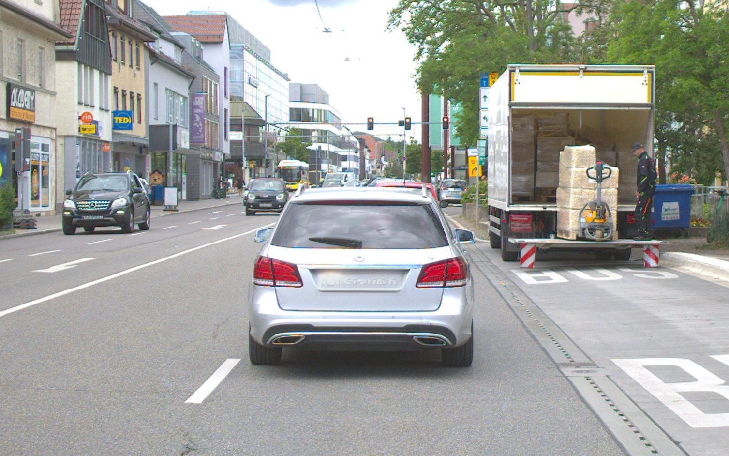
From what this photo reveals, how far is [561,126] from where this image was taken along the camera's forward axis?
34.5m

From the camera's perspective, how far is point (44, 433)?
32.8 feet

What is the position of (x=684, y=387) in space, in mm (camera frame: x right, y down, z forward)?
(2414, 1196, 12479)

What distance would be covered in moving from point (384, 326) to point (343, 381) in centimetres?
86

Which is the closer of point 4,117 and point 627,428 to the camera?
point 627,428

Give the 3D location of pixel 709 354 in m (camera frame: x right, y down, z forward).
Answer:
(3.05, 1.11, 14.59)

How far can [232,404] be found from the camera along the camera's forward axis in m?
11.5

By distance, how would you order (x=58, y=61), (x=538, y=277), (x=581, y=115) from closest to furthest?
(x=538, y=277)
(x=581, y=115)
(x=58, y=61)

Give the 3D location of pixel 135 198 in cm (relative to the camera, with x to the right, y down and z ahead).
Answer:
(-643, -83, 4665)

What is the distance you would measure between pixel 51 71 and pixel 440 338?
166ft

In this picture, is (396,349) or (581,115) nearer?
(396,349)

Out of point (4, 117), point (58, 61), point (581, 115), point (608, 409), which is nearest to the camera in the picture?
point (608, 409)

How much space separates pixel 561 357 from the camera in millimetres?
14729

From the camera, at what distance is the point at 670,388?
40.7ft

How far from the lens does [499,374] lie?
13.5m

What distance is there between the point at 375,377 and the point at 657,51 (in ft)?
75.0

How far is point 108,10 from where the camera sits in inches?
2876

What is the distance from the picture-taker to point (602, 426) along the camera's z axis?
1056cm

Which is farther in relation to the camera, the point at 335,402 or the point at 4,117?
the point at 4,117

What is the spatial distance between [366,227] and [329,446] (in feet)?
10.4

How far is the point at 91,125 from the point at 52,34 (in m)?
8.12

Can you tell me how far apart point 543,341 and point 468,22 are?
6385cm

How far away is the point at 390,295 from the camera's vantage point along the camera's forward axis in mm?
12204
